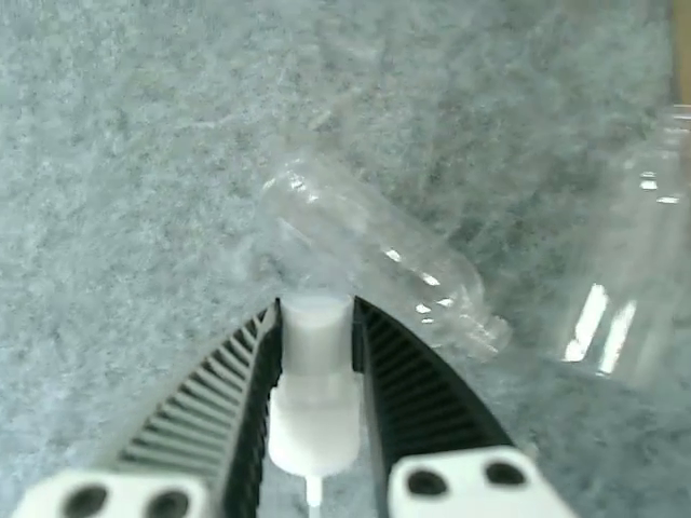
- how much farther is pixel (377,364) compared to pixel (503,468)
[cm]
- 2.9 centimeters
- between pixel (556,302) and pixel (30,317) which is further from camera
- pixel (30,317)
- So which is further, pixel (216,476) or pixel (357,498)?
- pixel (357,498)
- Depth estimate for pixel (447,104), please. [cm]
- 21.2 centimeters
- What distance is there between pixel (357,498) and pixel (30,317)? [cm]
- 17.7 centimeters
